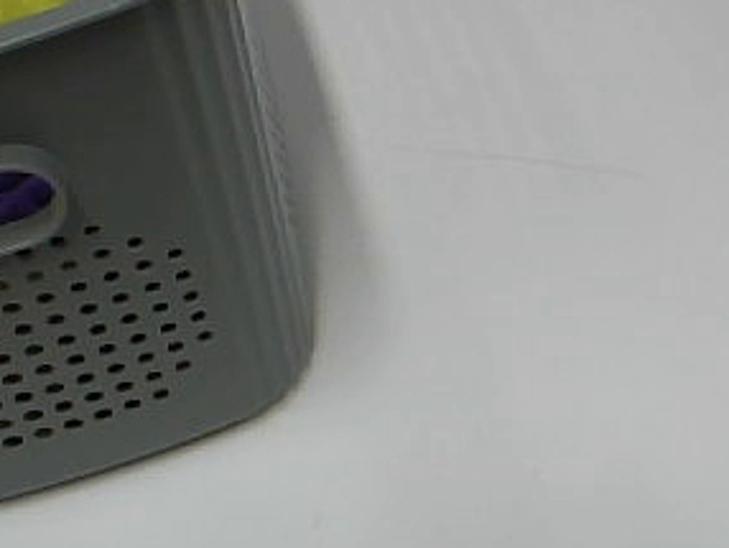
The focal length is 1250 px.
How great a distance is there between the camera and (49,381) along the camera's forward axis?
1.288 ft

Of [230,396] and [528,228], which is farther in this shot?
[528,228]

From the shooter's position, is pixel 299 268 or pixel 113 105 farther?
pixel 299 268

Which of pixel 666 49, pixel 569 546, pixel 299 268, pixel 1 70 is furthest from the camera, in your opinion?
pixel 666 49

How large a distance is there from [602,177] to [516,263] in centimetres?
5.8

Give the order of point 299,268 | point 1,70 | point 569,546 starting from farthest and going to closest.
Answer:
1. point 299,268
2. point 569,546
3. point 1,70

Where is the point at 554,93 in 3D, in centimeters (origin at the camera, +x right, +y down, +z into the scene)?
(8.2, -7.8, 54.7)

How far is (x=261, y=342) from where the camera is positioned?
41.5cm

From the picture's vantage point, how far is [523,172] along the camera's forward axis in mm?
517

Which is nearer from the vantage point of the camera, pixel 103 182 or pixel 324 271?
pixel 103 182

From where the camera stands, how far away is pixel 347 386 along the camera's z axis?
452mm

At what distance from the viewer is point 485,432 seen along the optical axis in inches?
16.95

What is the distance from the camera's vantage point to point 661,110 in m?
0.530

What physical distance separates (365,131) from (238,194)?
0.619ft

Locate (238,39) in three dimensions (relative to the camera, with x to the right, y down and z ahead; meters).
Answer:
(-0.034, -0.063, 0.343)

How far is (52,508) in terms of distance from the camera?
0.434 m

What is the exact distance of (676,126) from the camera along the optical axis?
20.59 inches

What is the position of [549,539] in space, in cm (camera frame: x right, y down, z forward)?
(5.9, 8.5, 39.9)

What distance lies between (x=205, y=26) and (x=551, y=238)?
0.209 m

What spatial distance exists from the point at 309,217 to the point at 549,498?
0.165m

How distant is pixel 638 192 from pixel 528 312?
0.247ft

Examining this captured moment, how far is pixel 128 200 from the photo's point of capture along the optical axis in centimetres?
34.7

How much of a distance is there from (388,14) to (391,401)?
0.751 ft
